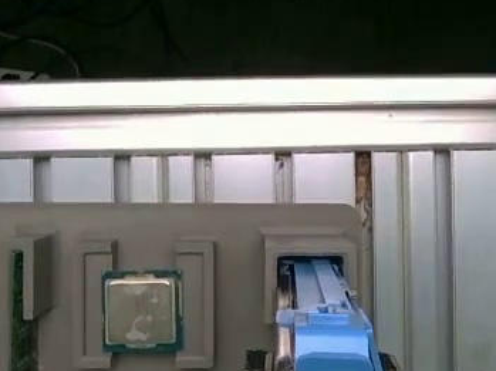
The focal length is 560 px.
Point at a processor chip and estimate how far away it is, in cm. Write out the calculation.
Pixel: (142, 312)
Endpoints: (142, 272), (142, 351)
Size in the image = 351 - 272 = 79 px
True size: about 3.7 cm
Distance = focal length * true size / size in the image = 560 * 3.7 / 79 = 26.2 cm
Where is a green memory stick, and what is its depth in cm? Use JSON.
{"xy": [22, 364], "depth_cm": 25.3}
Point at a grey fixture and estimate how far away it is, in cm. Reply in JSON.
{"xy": [54, 235], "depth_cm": 26.5}
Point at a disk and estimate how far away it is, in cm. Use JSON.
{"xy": [331, 358], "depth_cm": 12.9}
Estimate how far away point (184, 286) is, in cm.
26.1
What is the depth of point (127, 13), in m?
1.109
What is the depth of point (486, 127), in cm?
28.5
